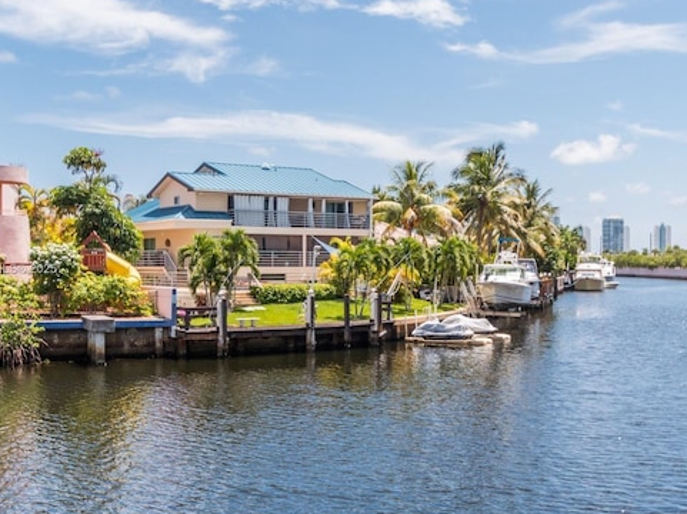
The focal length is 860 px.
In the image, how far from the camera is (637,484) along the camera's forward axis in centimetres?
2082

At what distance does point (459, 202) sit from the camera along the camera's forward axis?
79.9 metres

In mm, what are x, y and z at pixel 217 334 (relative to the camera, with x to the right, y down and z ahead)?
(-6173, 3826, 42208)

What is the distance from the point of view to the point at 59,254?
42.2m

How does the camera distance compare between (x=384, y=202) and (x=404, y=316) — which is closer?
(x=404, y=316)

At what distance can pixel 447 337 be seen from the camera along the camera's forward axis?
164 feet

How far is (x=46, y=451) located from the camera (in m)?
23.5

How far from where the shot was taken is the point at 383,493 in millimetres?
20122

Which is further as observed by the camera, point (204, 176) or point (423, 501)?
point (204, 176)

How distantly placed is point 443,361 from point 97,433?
21.4 m

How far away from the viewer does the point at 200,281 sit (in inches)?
1863

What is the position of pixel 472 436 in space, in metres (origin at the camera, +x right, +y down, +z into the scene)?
(3.90, 5.44, 26.15)

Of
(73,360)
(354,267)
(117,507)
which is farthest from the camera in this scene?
(354,267)

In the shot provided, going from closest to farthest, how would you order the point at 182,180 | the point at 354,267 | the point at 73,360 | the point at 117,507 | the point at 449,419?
the point at 117,507, the point at 449,419, the point at 73,360, the point at 354,267, the point at 182,180

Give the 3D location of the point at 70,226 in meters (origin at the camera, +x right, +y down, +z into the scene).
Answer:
(-18.77, -2.11, 59.09)

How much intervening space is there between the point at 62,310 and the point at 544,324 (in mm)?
38311

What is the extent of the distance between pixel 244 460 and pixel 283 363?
18680 mm

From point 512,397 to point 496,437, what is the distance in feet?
23.6

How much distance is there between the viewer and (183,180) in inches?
2529

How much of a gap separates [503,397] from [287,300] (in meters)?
25.0

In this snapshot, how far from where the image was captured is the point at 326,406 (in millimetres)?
30668

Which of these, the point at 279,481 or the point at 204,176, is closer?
the point at 279,481

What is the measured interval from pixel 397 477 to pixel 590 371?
2118cm
